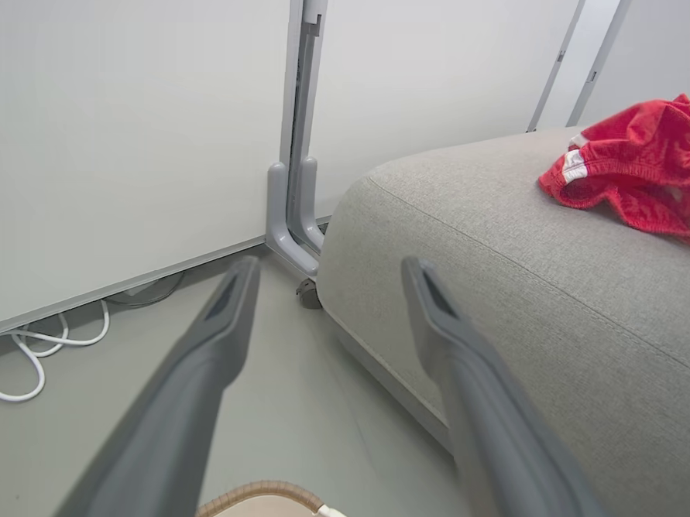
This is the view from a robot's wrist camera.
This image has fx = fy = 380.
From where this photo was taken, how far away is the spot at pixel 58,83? Somewhere near 43.3 centimeters.
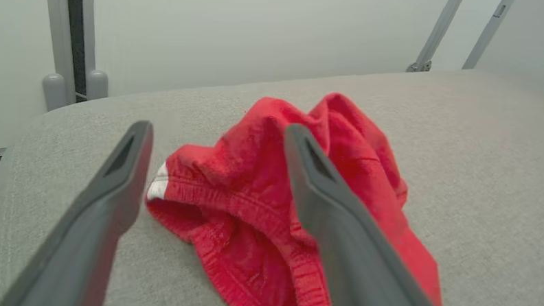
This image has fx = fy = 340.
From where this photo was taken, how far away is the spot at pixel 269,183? Somewhere near 19.9 centimeters.
